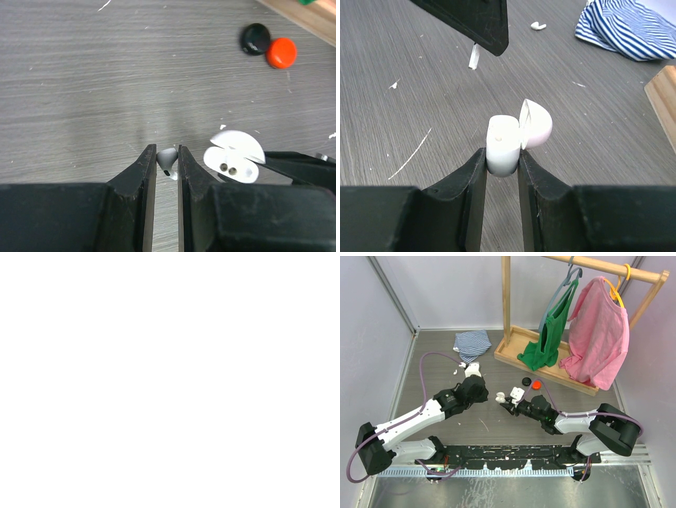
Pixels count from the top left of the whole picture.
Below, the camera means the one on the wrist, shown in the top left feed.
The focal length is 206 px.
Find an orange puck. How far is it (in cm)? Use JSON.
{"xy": [281, 52], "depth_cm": 32.3}
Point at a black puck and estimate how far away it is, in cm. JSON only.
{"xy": [255, 39], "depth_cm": 31.1}
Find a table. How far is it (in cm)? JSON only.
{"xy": [79, 78], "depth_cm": 26.7}
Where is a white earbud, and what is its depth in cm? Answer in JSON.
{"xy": [168, 160], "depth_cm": 14.7}
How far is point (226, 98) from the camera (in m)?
0.321
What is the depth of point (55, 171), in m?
0.262
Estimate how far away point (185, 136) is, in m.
0.306
